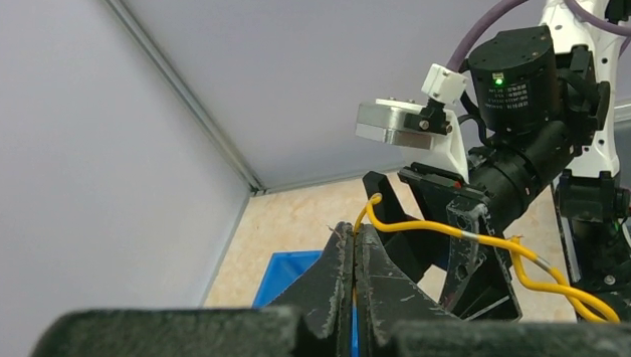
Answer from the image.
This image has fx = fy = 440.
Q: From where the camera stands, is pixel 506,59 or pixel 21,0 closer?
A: Pixel 506,59
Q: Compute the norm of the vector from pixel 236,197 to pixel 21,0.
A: 0.588 meters
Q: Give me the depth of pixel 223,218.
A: 1.087 meters
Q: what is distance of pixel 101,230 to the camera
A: 0.808 meters
